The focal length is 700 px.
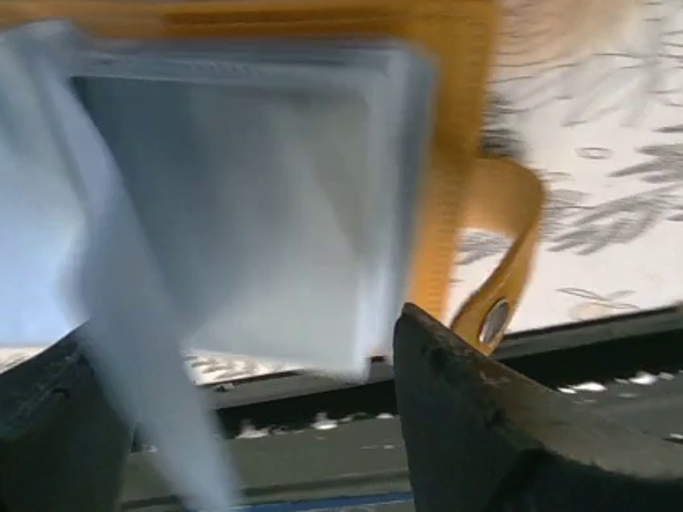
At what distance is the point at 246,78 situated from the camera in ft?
0.40

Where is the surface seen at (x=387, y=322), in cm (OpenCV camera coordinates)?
(1.1, 1.6, 17.5)

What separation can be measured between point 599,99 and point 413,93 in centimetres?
4.0

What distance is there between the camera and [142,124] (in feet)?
0.42

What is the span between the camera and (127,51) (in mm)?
122

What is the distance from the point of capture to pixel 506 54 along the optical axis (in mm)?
134

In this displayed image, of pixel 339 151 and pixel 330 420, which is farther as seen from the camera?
pixel 330 420

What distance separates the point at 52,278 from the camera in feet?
0.55

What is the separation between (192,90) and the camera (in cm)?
12.4

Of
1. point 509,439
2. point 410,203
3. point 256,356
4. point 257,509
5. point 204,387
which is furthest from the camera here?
point 257,509

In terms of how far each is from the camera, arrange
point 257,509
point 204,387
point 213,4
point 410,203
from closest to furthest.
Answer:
point 213,4, point 410,203, point 204,387, point 257,509

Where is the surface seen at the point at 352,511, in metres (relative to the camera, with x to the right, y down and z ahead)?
(0.003, 0.103, 0.290)

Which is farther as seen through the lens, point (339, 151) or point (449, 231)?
point (449, 231)

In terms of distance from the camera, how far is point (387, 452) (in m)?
0.26

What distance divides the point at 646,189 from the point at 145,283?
0.11m

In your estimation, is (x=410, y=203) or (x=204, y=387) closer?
(x=410, y=203)

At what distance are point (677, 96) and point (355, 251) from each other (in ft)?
0.23

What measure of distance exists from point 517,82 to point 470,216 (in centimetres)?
3.7

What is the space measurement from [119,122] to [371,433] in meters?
0.15

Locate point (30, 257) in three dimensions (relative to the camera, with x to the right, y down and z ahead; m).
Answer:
(-0.074, 0.000, 0.160)

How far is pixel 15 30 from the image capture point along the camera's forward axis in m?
0.12

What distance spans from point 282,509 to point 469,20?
225 mm

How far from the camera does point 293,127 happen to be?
13.1 cm
